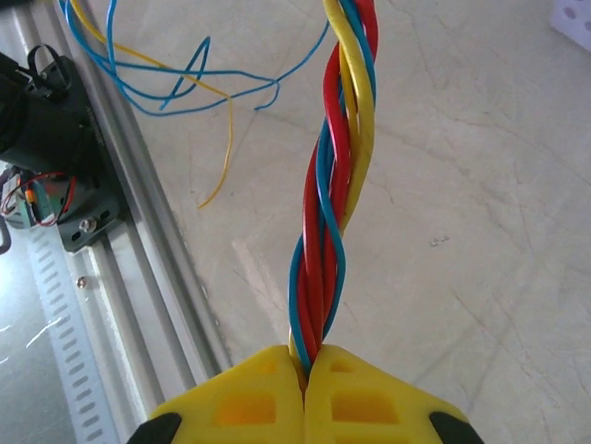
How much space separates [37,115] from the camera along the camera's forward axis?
12.05 inches

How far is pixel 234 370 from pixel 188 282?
235mm

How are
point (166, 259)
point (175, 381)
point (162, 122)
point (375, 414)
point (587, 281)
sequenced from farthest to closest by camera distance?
point (162, 122) → point (166, 259) → point (175, 381) → point (587, 281) → point (375, 414)

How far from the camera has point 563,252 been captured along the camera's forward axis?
221mm

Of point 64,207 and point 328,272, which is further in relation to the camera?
point 64,207

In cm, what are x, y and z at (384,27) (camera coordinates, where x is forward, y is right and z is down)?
(28.5, 6.5, -14.2)

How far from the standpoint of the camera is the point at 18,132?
0.971ft

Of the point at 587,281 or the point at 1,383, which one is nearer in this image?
the point at 587,281

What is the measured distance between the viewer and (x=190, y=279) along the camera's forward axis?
30.3 cm

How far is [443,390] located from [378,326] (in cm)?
5.2

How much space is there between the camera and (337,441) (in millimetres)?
57

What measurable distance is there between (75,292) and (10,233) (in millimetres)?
111

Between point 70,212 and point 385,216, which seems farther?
point 70,212

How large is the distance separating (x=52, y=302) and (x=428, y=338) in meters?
0.319

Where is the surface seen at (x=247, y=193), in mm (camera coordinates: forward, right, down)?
(300, -36, -22)

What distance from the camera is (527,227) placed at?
0.229 metres

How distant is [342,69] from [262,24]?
0.286 metres

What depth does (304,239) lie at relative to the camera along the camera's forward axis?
7.8 centimetres

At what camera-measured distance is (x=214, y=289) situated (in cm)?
29.4

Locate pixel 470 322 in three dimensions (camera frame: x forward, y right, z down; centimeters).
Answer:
(23.1, 10.4, 6.0)

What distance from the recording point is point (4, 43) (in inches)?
17.56

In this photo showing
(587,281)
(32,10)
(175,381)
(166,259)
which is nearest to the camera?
(587,281)

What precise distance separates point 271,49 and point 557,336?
11.07 inches
